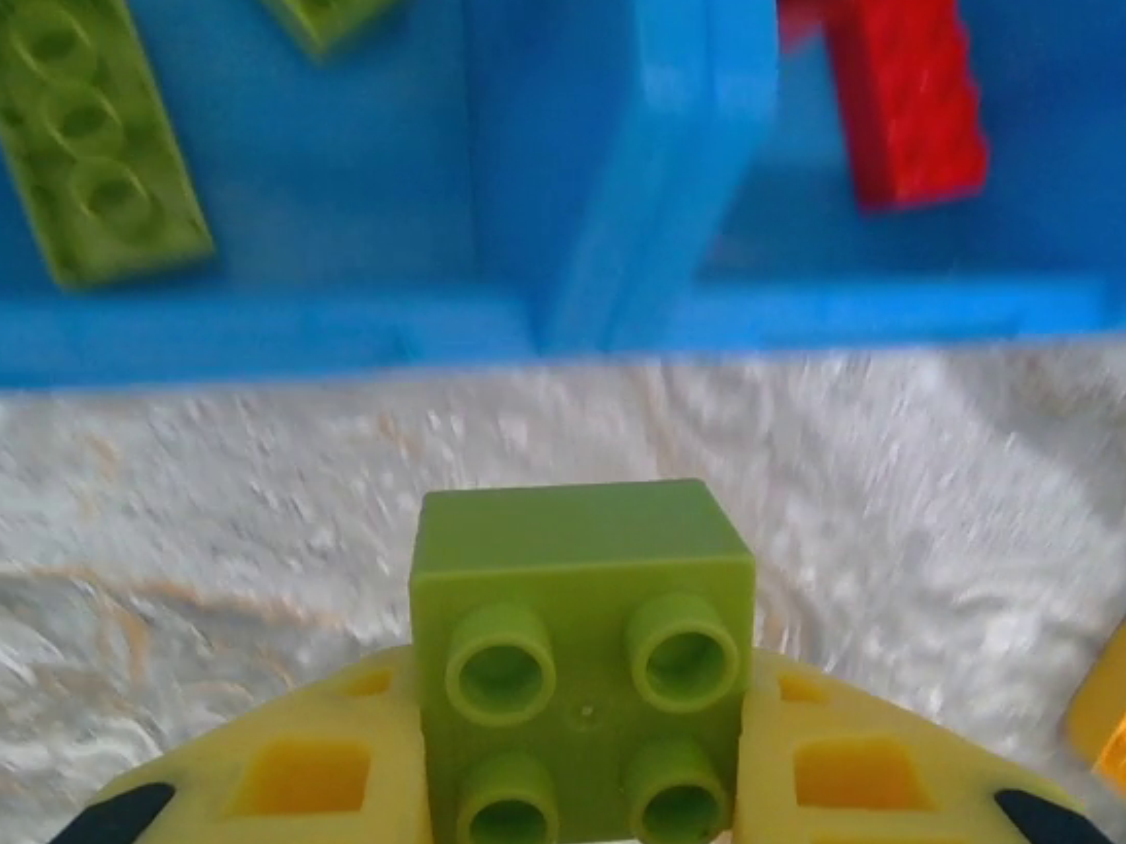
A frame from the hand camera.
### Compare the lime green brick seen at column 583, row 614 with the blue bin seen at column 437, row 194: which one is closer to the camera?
the lime green brick

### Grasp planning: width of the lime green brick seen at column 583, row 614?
1.2 in

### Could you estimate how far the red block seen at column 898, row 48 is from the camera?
9.0 in

